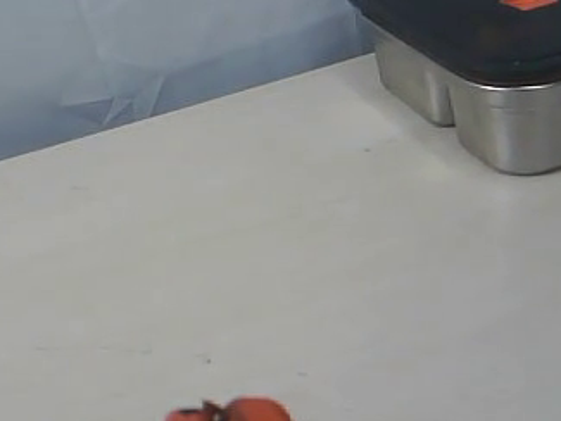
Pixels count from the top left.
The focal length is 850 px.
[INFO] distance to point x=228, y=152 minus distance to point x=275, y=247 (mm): 110
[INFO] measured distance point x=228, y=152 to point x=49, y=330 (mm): 197
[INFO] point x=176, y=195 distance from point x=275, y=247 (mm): 101
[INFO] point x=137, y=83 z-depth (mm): 682
